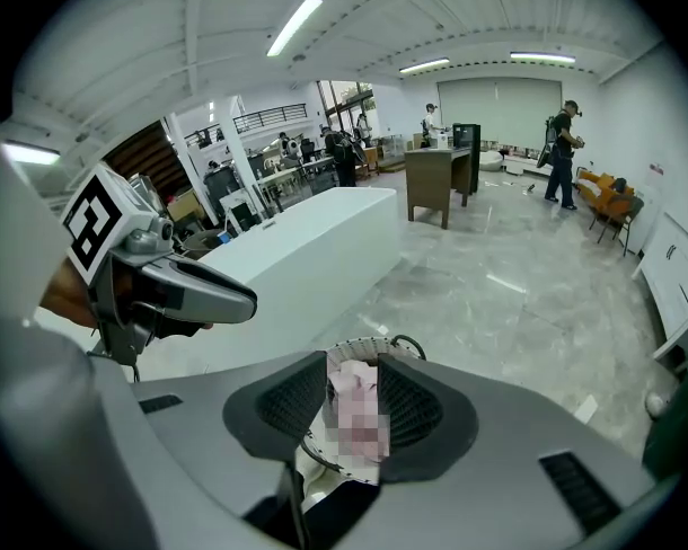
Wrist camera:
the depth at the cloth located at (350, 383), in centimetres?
I'd estimate 52.7 cm.

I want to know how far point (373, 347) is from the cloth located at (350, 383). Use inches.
Straight line: 5.8 in.

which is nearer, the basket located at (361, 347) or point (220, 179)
Pretty sure it's the basket located at (361, 347).

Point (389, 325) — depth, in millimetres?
Its depth is about 955 mm.

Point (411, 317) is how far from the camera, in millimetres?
Estimated at 953 mm.

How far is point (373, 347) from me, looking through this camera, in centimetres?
Around 56.9 cm.

